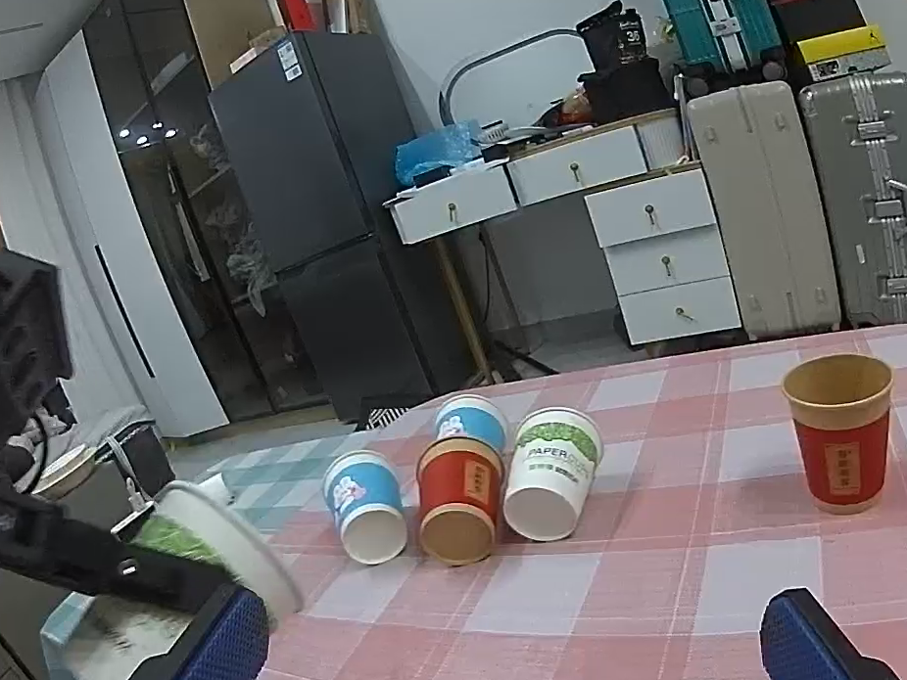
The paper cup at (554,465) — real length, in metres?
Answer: 0.105 metres.
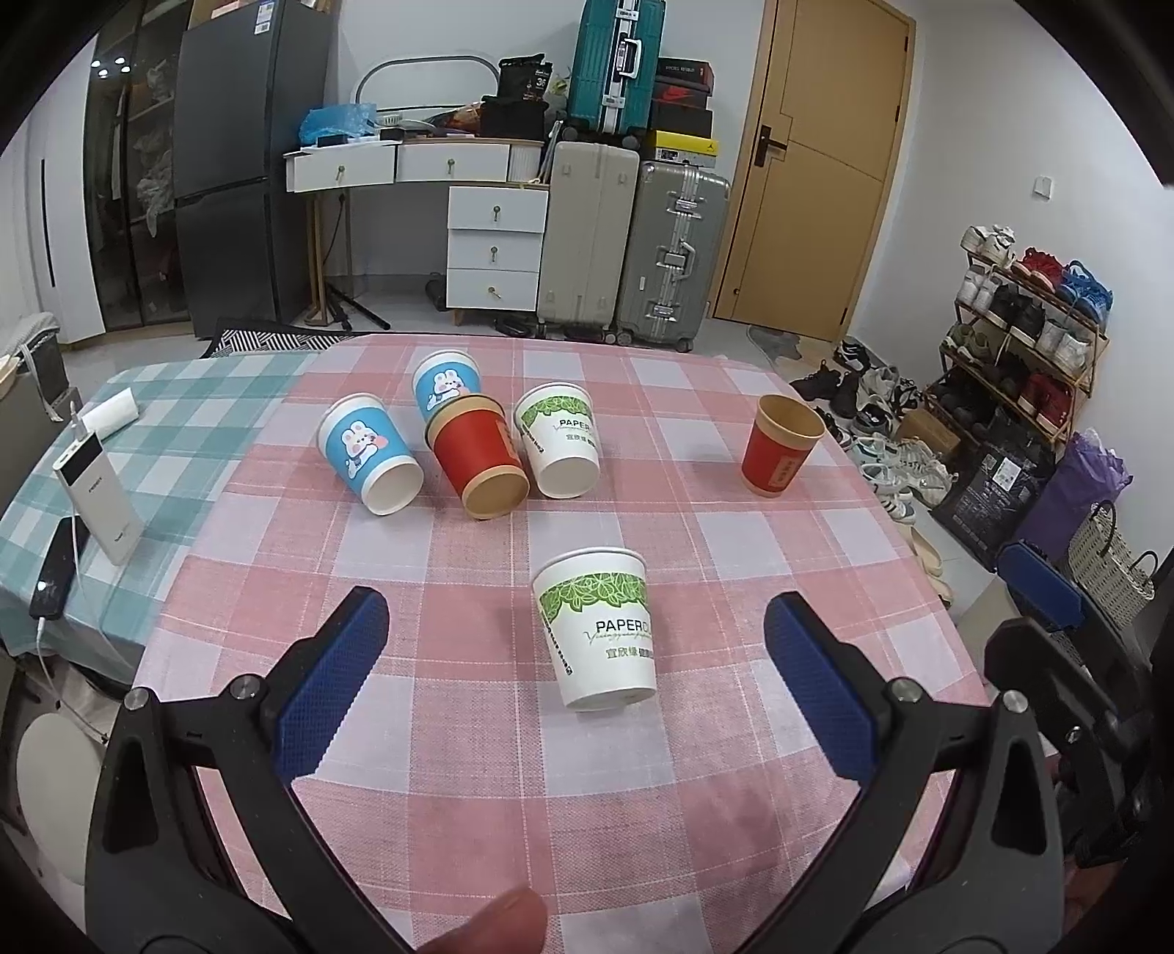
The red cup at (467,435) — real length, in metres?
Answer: 0.105 metres.
